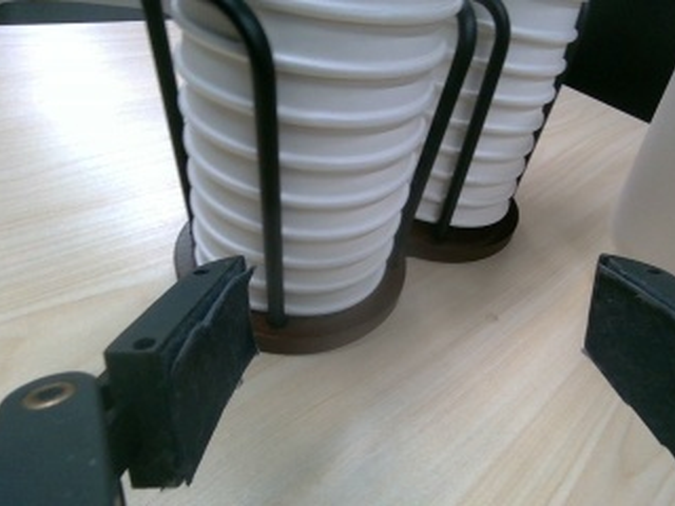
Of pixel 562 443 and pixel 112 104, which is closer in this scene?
pixel 562 443

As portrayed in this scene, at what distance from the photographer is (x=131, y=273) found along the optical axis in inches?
8.38

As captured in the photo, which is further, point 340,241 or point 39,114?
point 39,114

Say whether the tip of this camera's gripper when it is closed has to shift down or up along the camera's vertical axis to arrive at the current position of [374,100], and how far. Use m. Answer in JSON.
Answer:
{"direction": "up", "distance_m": 0.052}

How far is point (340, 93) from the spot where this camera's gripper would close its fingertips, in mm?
56

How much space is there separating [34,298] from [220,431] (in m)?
0.099

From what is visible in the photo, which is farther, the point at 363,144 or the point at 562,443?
the point at 562,443

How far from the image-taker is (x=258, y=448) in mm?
160

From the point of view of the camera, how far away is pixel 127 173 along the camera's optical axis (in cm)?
26.8

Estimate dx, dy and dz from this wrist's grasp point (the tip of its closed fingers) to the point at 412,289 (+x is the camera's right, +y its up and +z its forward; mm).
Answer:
(19, -11, 115)

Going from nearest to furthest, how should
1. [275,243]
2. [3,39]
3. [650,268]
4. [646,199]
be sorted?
[650,268] → [275,243] → [646,199] → [3,39]

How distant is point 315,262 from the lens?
0.169 meters

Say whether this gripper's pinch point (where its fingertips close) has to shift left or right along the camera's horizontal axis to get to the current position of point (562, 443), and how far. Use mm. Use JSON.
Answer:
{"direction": "right", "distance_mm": 69}

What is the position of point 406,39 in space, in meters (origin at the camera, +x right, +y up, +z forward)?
(0.019, 0.059, 0.124)

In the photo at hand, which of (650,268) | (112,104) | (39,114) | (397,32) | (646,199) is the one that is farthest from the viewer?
(112,104)

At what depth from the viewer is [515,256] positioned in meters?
0.259

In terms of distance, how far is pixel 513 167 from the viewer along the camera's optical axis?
228 mm

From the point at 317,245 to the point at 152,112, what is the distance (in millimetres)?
223

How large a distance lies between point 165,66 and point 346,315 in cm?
11.6

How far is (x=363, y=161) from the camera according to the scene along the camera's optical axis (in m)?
0.143

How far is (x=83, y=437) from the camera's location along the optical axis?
5.7cm

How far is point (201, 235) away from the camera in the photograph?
0.187 m

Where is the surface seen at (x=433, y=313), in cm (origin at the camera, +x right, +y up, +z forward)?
(4.6, -2.9, 21.7)

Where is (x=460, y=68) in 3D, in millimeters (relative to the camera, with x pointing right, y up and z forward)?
(44, 66, 160)

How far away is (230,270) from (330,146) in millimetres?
59

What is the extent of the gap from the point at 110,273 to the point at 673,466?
249mm

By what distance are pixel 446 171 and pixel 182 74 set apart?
0.128 metres
